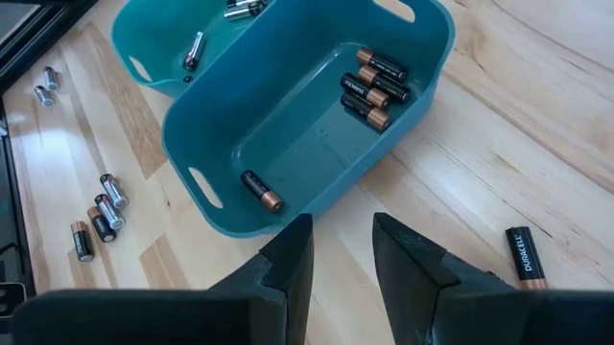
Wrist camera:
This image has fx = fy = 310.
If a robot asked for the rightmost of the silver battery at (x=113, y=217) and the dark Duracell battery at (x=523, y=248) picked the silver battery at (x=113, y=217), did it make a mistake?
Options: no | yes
yes
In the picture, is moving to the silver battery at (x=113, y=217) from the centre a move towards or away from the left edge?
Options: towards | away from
towards
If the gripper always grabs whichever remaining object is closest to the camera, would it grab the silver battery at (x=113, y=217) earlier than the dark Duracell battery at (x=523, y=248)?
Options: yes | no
no
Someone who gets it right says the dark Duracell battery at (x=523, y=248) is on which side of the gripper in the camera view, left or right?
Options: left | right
right
